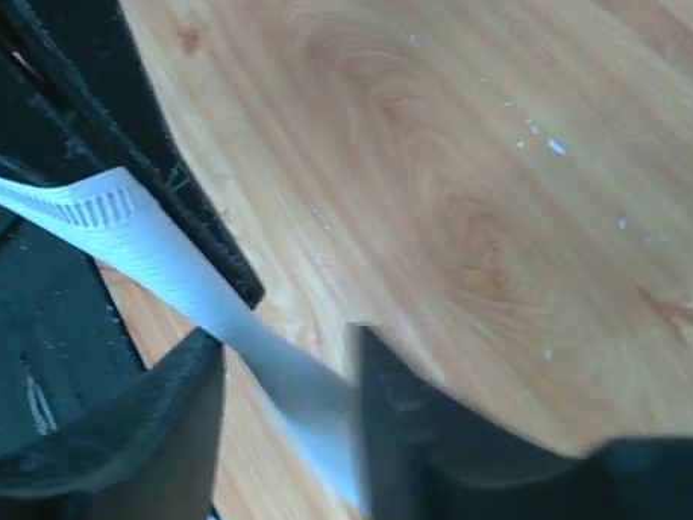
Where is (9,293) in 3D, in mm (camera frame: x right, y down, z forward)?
(-196, 19, 362)

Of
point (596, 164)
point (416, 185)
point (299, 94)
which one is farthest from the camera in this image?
point (299, 94)

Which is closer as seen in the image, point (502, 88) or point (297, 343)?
point (502, 88)

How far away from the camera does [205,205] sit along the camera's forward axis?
120 millimetres

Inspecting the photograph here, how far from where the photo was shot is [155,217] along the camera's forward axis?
0.113 m

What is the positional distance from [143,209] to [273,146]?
0.204 m

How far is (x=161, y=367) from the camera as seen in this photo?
0.364ft

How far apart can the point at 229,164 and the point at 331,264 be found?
0.077 m

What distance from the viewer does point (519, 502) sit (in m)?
0.045

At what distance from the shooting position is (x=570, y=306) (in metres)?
0.246

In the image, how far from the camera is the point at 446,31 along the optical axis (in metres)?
0.282

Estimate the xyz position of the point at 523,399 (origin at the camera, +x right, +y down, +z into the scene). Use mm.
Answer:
(65, 52, 247)

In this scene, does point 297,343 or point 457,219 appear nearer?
point 457,219

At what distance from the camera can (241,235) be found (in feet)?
1.015

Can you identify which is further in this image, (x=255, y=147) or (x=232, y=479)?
(x=255, y=147)

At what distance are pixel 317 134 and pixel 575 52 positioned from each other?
0.368 feet

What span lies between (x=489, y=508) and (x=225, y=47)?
1.045 ft

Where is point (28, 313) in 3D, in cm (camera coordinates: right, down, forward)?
(-18.1, 3.0, 35.4)

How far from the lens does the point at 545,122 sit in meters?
0.260

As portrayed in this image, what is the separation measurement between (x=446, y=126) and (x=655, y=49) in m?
0.080

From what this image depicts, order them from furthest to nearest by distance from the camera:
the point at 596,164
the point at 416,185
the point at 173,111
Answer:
the point at 173,111 > the point at 416,185 > the point at 596,164

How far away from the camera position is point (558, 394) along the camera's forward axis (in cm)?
24.3

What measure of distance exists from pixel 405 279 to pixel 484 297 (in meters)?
0.033
